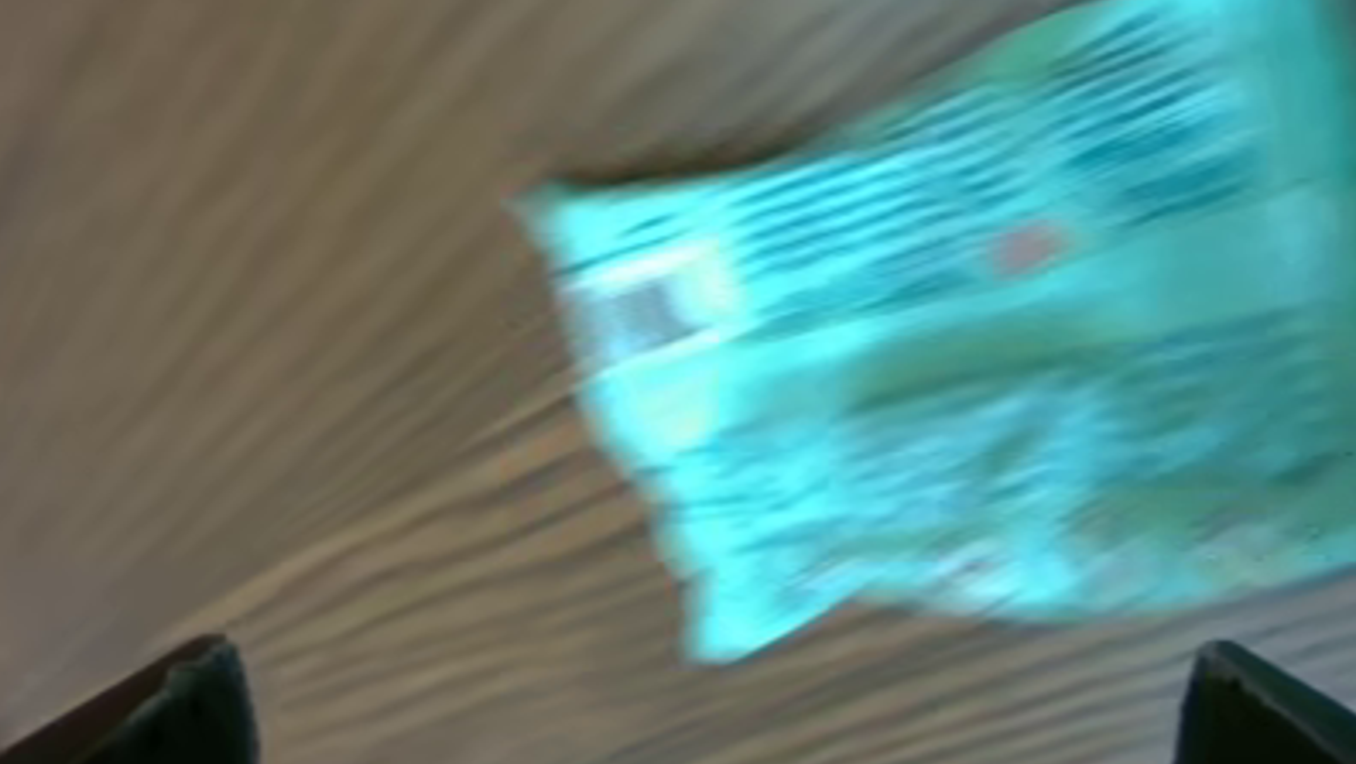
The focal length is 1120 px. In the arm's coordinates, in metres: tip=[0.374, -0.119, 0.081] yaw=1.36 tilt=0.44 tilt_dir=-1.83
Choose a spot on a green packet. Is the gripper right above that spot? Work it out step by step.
Green packet: at (998, 351)
Spot straight below the gripper: (952, 327)
Error right in the image ≈ 0.008 m
Error up in the image ≈ -0.002 m
Image right, in the arm's axes = (cos(yaw), sin(yaw)) = (cos(1.36), sin(1.36)) = (0.209, 0.978)
Image up, in the arm's axes = (-sin(yaw), cos(yaw)) = (-0.978, 0.209)
Move = error right × image right + error up × image up = 0.008 × (0.209, 0.978) + (-0.002) × (-0.978, 0.209) = (0.004, 0.007) m
Target = tip + move = (0.374, -0.119) + (0.004, 0.007) = (0.378, -0.112) m
Length of the move = √(0.004² + 0.007²) = 0.008 m
Lined up (within 0.02 m)? 0.008 < 0.02, so yes
